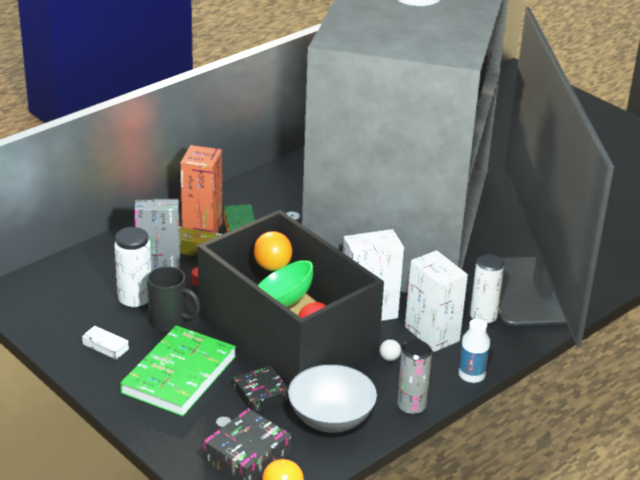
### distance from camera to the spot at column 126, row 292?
2.64 metres

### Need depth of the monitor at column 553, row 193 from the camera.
2.56 metres

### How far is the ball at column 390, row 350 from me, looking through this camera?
2.53 metres

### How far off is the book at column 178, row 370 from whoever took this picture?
2.47 metres

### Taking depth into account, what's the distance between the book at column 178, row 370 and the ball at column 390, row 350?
0.39 metres

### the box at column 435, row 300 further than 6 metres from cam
no

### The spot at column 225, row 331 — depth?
2.58 metres

